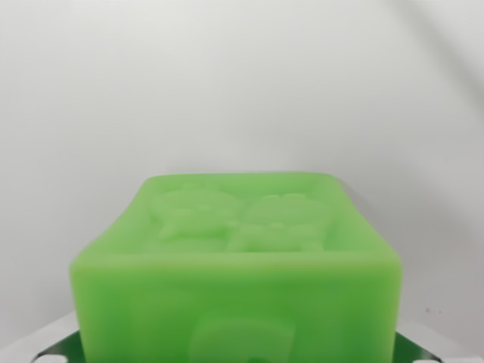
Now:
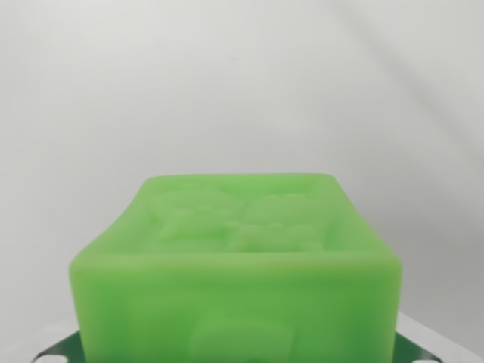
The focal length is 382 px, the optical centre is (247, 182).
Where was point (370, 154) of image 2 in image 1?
[371, 213]
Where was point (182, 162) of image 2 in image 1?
out of view
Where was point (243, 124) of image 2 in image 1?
[92, 139]
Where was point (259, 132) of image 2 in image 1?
[129, 158]
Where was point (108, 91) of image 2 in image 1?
out of view
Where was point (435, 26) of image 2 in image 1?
out of view
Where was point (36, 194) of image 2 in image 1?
out of view
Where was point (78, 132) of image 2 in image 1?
out of view
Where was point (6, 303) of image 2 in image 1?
out of view
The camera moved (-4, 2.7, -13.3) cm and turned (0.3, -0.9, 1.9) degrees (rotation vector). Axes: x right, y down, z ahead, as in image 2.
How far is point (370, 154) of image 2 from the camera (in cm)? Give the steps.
Match in image 1: (371, 213)
Lens distortion: small
With the camera's turn undone = (371, 213) rotated by (-0.3, 0.9, -1.9) degrees = (379, 211)
Disparity in y = 211 - 154 = 57 px
Pixels from centre = 211 - 182 = 29 px
Depth = (focal length * move down - pixels from centre * move ahead) / disparity = (382 * 2.7 - 29 * (-13.3)) / 57 = (1031.4 - (-385.7)) / 57 = 1417.1 / 57 = 24.9 cm
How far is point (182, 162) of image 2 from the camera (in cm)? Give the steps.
Match in image 1: out of view, so can't triangulate
Estimated depth ~ 24.8 cm
